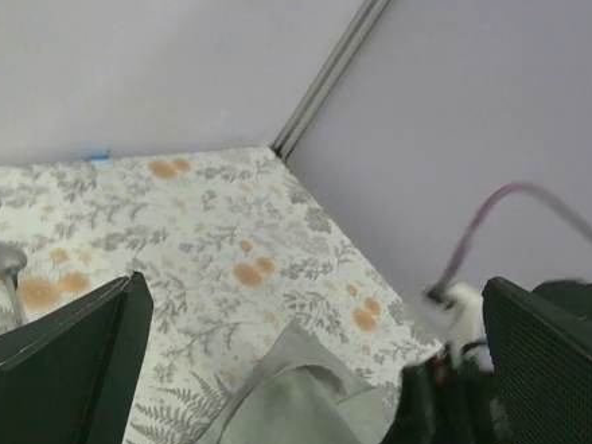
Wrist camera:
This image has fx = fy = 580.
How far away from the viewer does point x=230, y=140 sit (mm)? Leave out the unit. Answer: 962
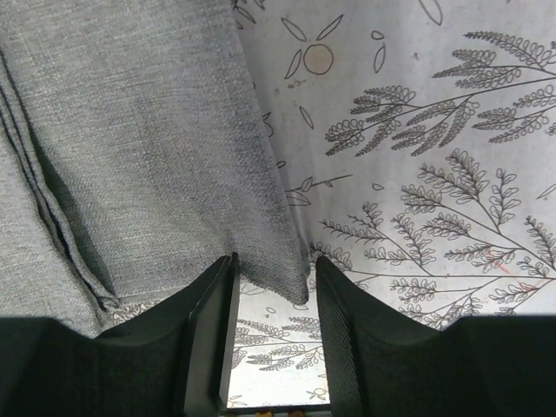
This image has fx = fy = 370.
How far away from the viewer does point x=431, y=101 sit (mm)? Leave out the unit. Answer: 119
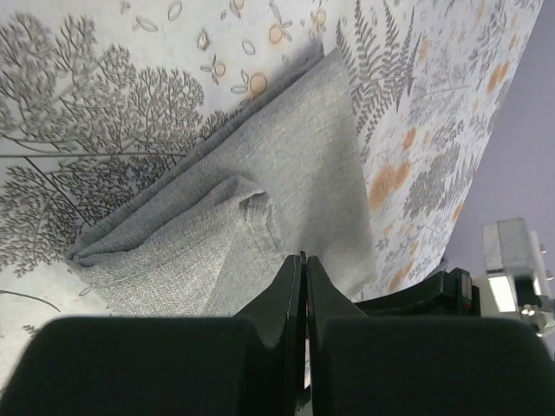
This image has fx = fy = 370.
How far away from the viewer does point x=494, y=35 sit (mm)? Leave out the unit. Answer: 407
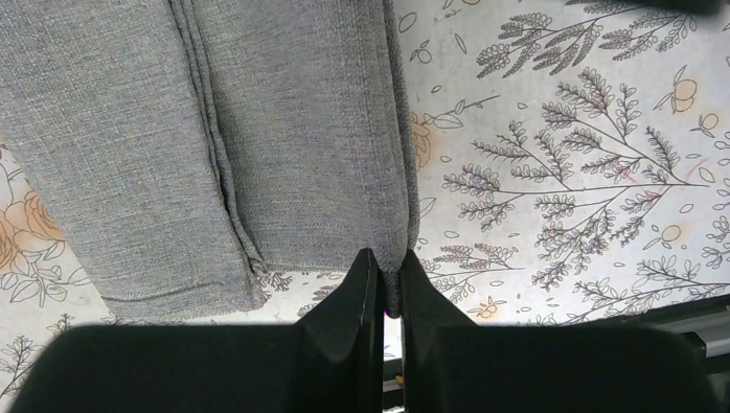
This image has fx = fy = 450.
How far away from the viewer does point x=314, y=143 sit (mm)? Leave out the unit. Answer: 164
